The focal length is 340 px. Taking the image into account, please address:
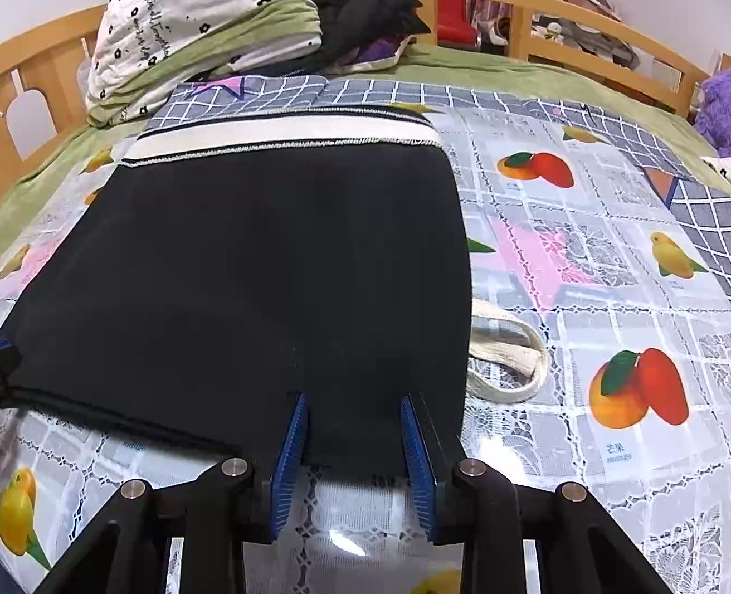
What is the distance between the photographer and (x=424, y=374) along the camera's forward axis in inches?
5.21

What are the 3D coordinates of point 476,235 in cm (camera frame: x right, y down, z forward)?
(8.0, -4.5, 23.7)

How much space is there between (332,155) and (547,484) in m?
0.221

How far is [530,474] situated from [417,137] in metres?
0.211

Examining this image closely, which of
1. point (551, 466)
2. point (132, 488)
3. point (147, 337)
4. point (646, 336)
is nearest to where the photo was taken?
point (132, 488)

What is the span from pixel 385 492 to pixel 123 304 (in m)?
0.172

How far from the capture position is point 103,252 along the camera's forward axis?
0.632ft

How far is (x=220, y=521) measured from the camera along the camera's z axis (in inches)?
2.15

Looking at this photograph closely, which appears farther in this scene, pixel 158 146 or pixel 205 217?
pixel 158 146

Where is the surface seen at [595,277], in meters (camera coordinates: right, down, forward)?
(0.165, -0.016, 0.207)

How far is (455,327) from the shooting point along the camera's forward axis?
0.142 m

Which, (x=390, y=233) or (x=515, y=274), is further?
(x=515, y=274)

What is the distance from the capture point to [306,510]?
0.395 ft

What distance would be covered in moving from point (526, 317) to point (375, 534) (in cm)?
14.2

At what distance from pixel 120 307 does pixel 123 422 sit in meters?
0.070

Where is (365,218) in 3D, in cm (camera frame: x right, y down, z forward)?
(0.0, -4.1, 17.7)

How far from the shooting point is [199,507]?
0.057 meters

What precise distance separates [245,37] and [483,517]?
0.730m

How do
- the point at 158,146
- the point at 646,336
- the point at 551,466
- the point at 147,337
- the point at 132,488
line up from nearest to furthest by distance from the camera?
1. the point at 132,488
2. the point at 551,466
3. the point at 147,337
4. the point at 646,336
5. the point at 158,146

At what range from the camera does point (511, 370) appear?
0.164 metres

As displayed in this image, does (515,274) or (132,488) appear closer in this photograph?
(132,488)

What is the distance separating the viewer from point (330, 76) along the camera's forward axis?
22.08 inches

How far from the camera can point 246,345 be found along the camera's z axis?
0.473ft
